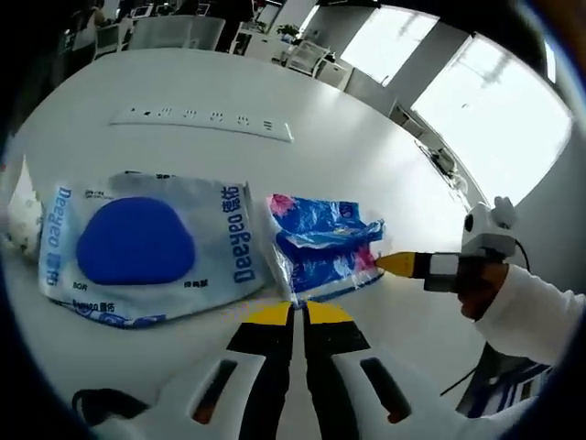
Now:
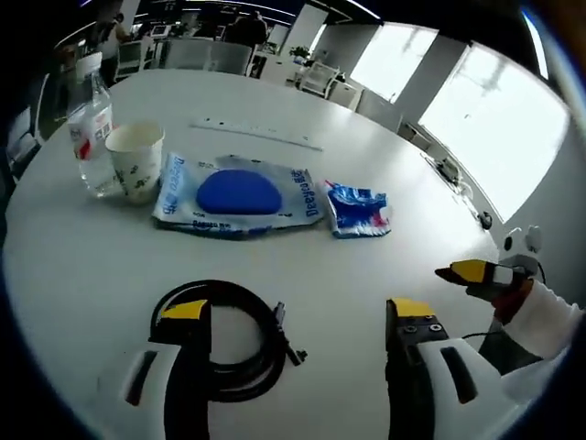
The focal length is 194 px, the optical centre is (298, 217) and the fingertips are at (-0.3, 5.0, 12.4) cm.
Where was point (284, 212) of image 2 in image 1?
[195, 277]
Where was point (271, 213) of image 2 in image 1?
[174, 280]
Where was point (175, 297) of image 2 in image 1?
out of view
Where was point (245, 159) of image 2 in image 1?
[148, 176]
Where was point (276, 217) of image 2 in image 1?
[178, 292]
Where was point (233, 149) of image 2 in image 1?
[148, 156]
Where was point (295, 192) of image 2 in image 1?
[219, 233]
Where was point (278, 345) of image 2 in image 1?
out of view
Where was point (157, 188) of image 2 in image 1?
[39, 245]
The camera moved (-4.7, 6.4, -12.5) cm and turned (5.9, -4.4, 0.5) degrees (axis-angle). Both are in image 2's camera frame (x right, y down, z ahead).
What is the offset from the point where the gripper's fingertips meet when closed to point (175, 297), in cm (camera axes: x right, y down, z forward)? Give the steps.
Same point in image 1: out of view, so can't triangulate
Depth ~ 13.0 cm
Right of the camera ~ -10.5 cm
Down from the camera ~ 6.8 cm
Offset = (right, down, depth) - fingertips = (-10.5, 6.8, 13.0) - (-0.3, 5.0, 12.4) = (-10.2, 1.8, 0.6) cm
If I closed now, would that point be between the fingertips? no
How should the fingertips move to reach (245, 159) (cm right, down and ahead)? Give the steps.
Same point in image 1: (148, 176)
Lens distortion: too large to triangulate
Depth ~ 27.1 cm
Right of the camera ~ -7.8 cm
Down from the camera ~ -8.6 cm
Offset = (right, down, depth) - fingertips = (-7.8, -8.6, 27.1) - (-0.3, 5.0, 12.4) = (-7.5, -13.6, 14.7) cm
If I closed now, would that point be between the fingertips? no
